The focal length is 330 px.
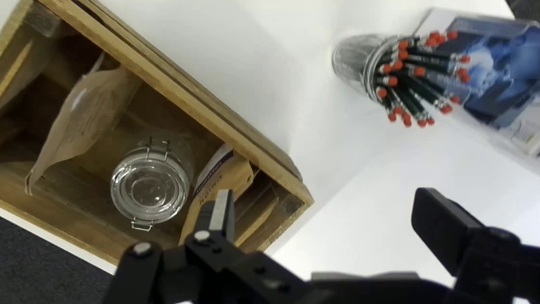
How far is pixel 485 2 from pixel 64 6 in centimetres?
54.6

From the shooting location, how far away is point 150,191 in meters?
0.407

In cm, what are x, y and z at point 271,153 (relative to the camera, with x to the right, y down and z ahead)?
(0.2, 0.2, 44.5)

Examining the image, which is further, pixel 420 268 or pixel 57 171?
pixel 420 268

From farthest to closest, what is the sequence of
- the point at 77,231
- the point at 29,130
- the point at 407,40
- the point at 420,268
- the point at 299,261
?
the point at 420,268 > the point at 299,261 > the point at 29,130 > the point at 77,231 > the point at 407,40

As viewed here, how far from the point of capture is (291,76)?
490 mm

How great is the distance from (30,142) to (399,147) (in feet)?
1.855

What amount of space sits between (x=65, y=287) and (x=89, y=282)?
11.5 cm

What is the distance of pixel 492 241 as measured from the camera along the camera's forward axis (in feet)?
0.357

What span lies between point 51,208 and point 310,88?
381 mm

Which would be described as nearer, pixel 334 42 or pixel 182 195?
pixel 182 195

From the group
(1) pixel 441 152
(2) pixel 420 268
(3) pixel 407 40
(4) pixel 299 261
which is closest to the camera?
(3) pixel 407 40

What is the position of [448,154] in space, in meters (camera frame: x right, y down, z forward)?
(0.313, 0.004, 0.590)

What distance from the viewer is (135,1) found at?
1.372 feet

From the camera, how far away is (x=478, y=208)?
2.125ft

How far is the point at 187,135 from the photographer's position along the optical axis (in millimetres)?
494

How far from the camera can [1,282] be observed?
1.490 meters

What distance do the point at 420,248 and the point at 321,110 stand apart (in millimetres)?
368

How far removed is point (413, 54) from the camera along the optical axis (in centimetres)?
33.1

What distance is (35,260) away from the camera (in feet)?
4.830

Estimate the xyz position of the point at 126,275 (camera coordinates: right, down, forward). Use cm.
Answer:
(-4.1, 3.5, 9.1)

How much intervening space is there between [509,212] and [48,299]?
74.51 inches

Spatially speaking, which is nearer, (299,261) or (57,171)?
(57,171)
